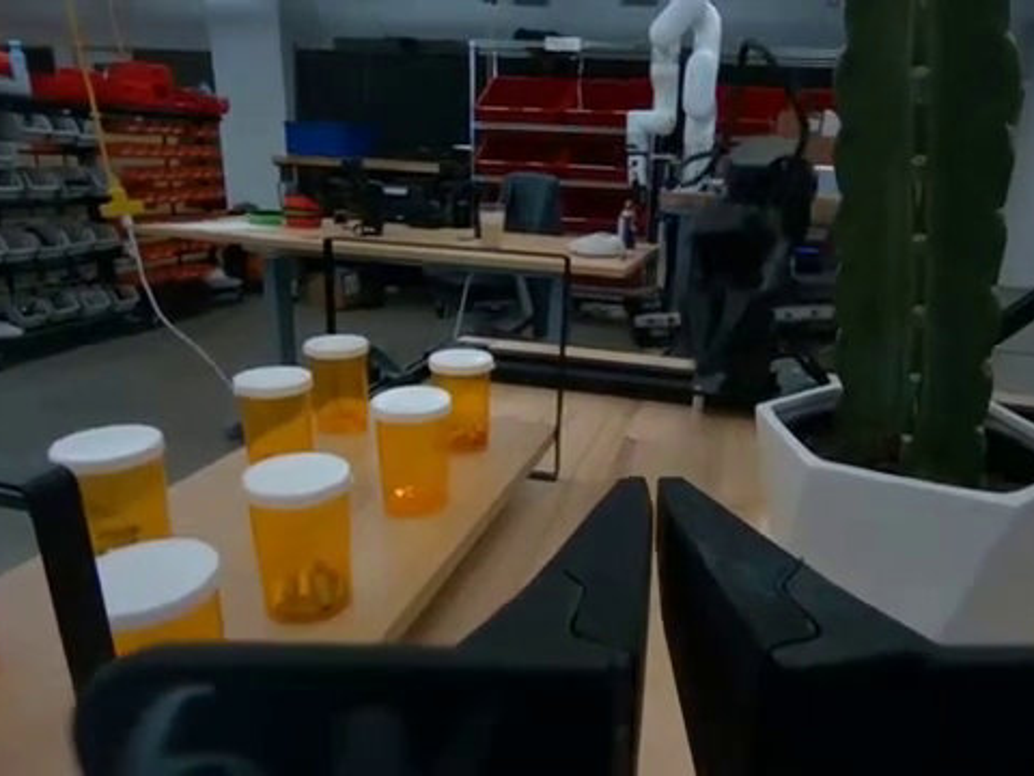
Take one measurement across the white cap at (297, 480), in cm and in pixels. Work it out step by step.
Actual span ~ 4.4 cm
Edge pixels: (242, 480), (350, 480)
Span in the image = 350 - 242 = 108 px
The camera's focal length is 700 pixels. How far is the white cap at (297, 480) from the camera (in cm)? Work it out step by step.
Distance = focal length * actual span / span in the image = 700 * 4.4 / 108 = 28.5 cm
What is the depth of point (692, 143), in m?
2.339
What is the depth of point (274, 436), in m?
0.429
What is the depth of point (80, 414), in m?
2.832
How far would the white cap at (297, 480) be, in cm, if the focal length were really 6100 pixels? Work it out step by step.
Distance = focal length * actual span / span in the image = 6100 * 4.4 / 108 = 248.5 cm
